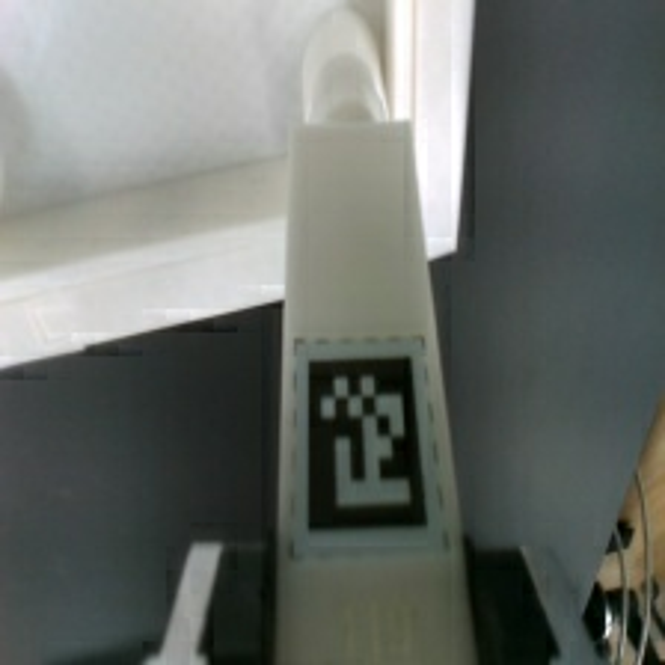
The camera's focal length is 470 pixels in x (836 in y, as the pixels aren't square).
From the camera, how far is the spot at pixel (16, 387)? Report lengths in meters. Close to 0.26 meters.
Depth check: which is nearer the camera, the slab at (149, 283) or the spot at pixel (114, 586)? The slab at (149, 283) is closest.
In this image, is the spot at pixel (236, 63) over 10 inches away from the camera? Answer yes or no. No
